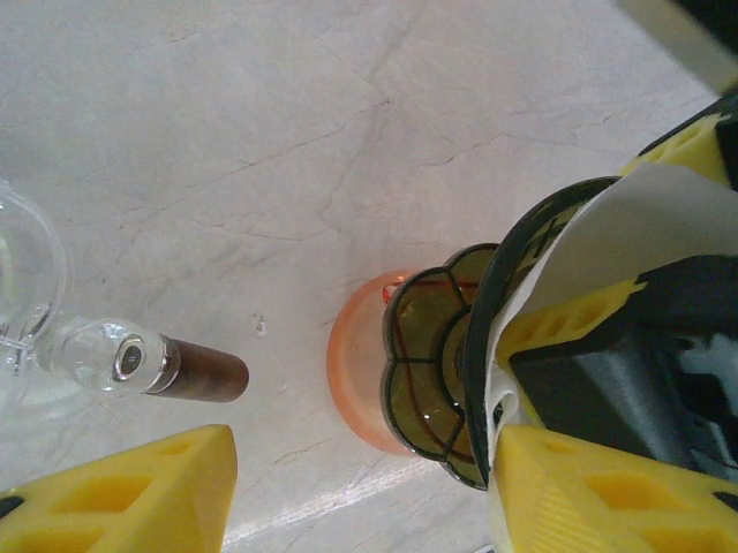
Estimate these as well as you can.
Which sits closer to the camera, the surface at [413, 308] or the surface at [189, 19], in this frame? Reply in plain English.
Going with the surface at [413, 308].
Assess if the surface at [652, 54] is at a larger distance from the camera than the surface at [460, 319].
Yes
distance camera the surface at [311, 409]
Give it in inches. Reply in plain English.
9.8 in from the camera.
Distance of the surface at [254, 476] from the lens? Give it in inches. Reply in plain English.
Somewhere near 9.3 in.
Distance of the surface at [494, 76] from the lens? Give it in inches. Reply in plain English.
I'd say 12.2 in.
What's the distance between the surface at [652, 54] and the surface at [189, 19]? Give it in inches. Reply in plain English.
About 13.6 in.
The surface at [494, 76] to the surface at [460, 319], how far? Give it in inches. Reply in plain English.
That's roughly 8.2 in.
